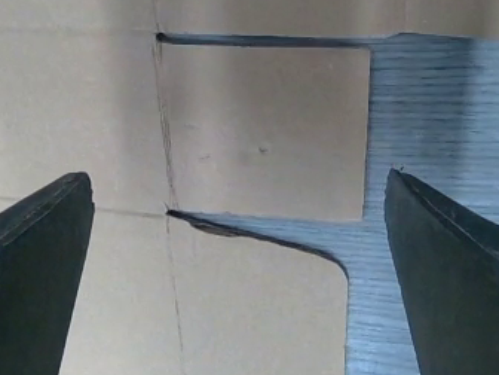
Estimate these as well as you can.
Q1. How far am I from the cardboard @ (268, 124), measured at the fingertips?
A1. Around 2.3 centimetres.

